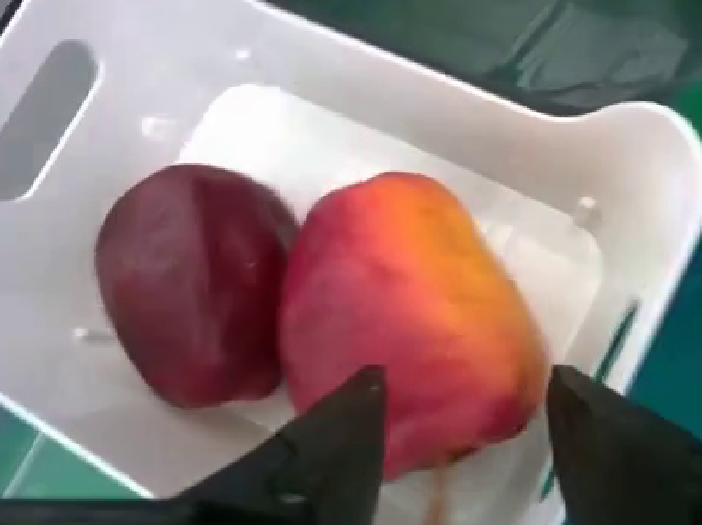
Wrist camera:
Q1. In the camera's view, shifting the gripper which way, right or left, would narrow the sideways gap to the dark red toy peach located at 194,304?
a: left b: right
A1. a

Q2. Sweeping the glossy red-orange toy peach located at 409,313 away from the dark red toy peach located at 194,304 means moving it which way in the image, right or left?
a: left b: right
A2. b

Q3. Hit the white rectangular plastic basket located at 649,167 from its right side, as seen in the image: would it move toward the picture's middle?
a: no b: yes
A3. b

